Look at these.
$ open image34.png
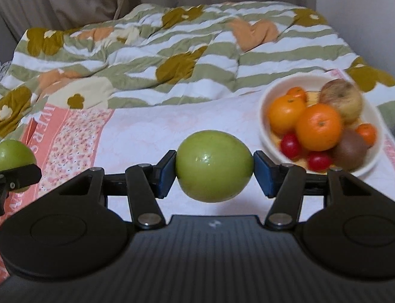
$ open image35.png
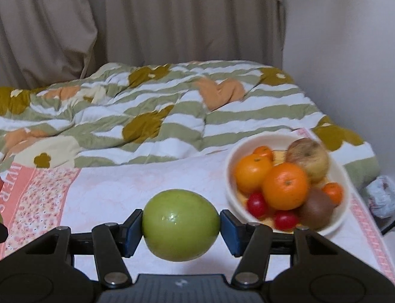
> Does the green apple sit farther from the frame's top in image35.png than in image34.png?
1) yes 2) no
1)
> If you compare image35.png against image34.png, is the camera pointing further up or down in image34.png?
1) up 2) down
2)
